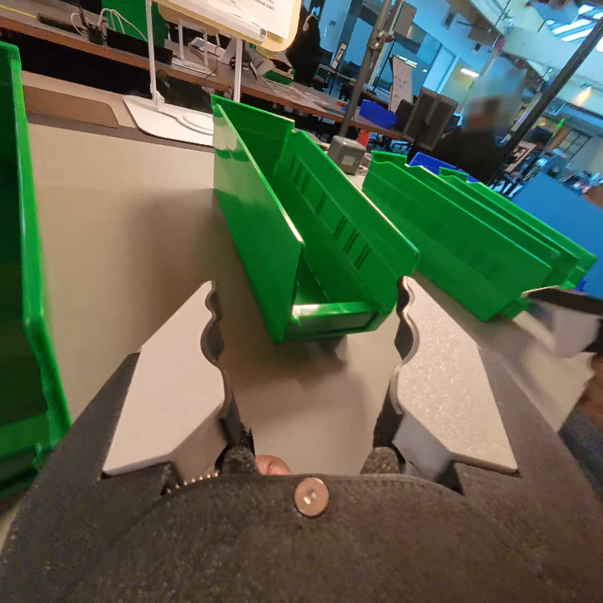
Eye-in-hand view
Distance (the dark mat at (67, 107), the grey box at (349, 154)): 477 millimetres
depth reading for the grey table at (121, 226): 274 millimetres
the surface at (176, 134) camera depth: 461 millimetres
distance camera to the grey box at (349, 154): 612 millimetres
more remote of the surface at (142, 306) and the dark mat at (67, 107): the dark mat at (67, 107)
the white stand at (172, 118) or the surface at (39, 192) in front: the surface at (39, 192)
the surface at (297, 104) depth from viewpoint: 1750 millimetres
